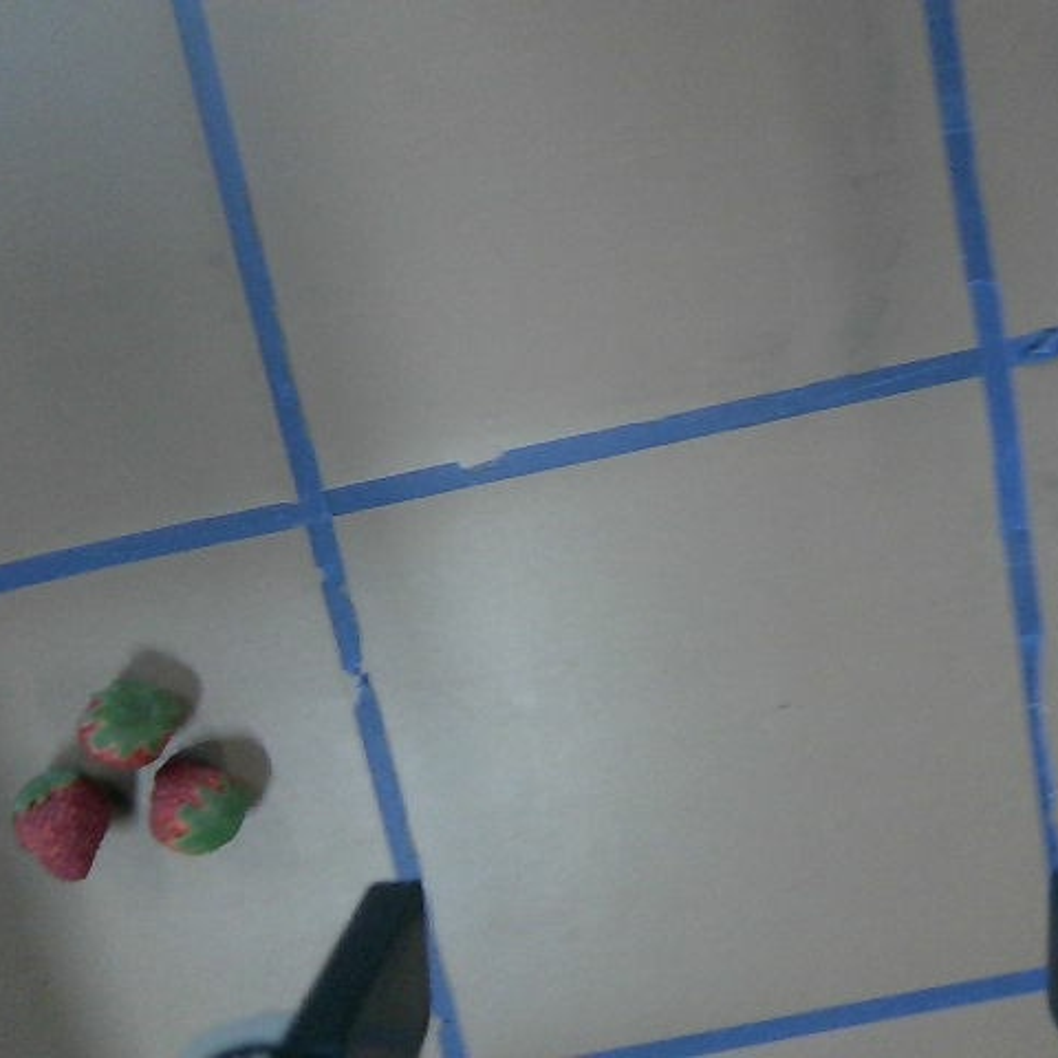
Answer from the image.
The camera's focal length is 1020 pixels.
The strawberry at pixel <60, 810> is approximately 0.031 m in width.
The depth of the strawberry at pixel <60, 810> is 0.360 m.
